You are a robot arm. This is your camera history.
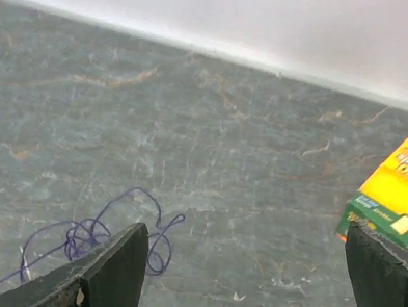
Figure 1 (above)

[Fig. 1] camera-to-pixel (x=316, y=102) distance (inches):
22.0
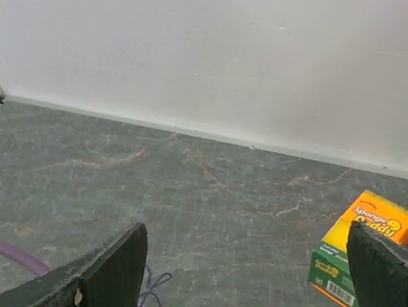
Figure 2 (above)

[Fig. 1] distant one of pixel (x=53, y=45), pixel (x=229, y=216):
pixel (x=53, y=45)
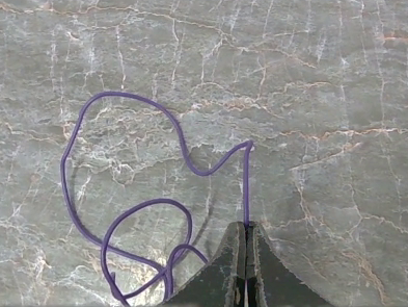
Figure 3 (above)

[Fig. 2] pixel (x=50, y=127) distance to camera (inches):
30.7
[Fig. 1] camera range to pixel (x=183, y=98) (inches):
22.9
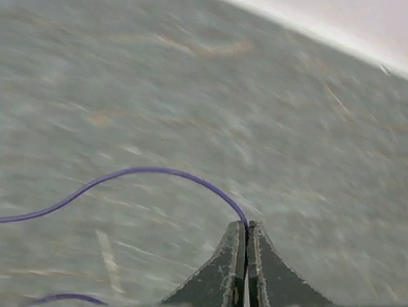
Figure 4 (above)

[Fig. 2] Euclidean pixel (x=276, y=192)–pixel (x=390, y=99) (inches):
8.4
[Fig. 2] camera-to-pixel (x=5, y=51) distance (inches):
32.3
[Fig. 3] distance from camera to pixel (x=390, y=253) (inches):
6.8
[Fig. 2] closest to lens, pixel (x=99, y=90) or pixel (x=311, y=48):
pixel (x=311, y=48)
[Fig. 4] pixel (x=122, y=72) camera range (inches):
19.9
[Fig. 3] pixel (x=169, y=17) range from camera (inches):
8.7
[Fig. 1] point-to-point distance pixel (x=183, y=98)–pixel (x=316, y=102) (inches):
7.3
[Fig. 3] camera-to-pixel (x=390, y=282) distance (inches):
6.7
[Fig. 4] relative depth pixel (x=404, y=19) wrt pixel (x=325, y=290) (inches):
5.6
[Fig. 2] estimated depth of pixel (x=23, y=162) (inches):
28.1
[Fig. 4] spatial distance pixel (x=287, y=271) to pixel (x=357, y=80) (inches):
18.2
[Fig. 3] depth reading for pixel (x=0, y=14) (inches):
9.4
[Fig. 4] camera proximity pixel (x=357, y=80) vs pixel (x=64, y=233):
pixel (x=64, y=233)
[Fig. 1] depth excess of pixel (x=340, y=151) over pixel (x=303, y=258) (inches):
3.4
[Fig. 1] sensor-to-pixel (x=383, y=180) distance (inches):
15.4
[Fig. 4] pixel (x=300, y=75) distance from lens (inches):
20.0
